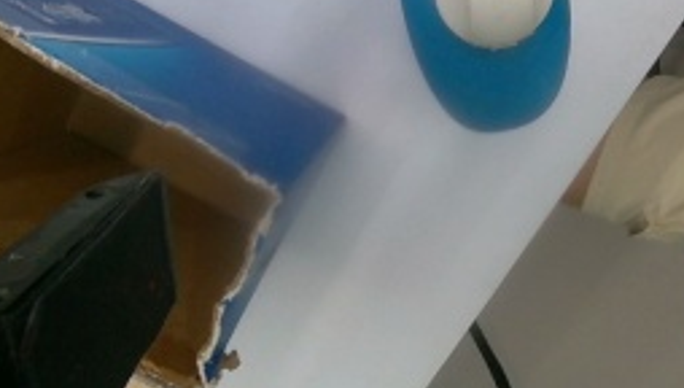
### Check the photo: how much farther is the spot at x=507, y=12 than the spot at x=103, y=354 in cm?
7.2 cm

### Find the distance between the spot at x=669, y=324 and the camera. (in cm)
112.0 cm

### What's the z-distance of the bottle at pixel x=483, y=1 from the camera in cm?
15.1 cm

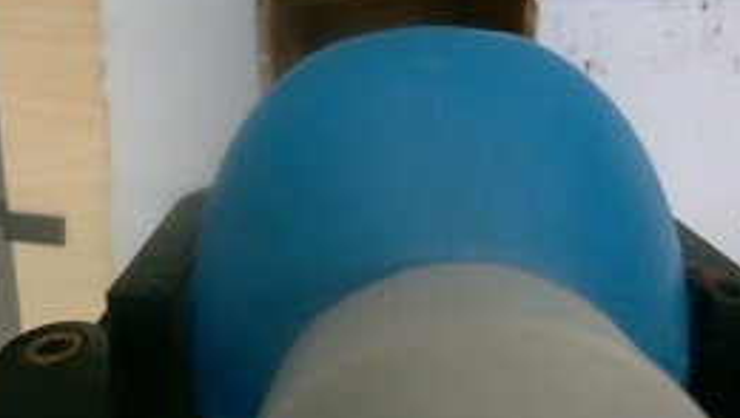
### Check the photo: how much farther is the spot at x=627, y=100 than the blue bottle at pixel x=445, y=231 in cm?
31.7 cm

### Find the distance between the spot at x=132, y=52 and the camera. (in cm)
39.9 cm

### What's the z-distance of the spot at x=175, y=12 from the camera in cm?
39.1 cm

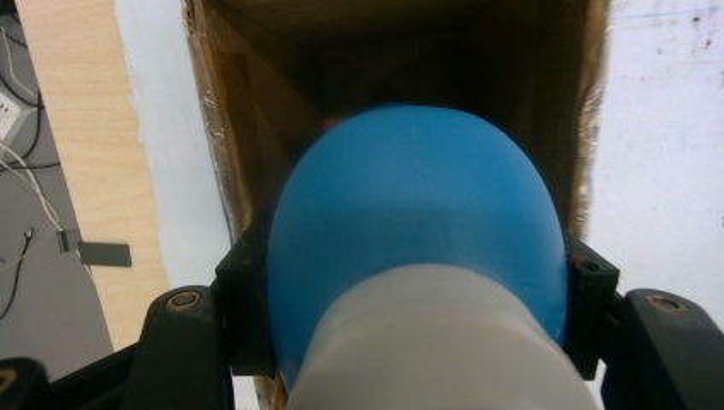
### Check the photo: how much farther is the spot at x=316, y=113 than the blue-and-white bottle at pixel x=419, y=222 in cm?
17.1 cm

### Find the distance between the spot at x=677, y=277 and the camera. (in cm)
27.4 cm

### What's the z-distance of the spot at x=617, y=17 from the camera in cm?
23.1 cm

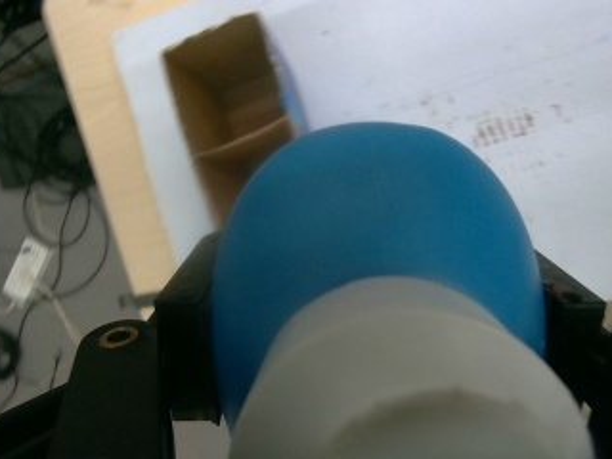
### Find the distance between the spot at x=196, y=375 and the camera. (in cm)
7.9 cm

### What's the z-distance of the cardboard divider at pixel x=241, y=148 from the camera in cm?
42.1 cm

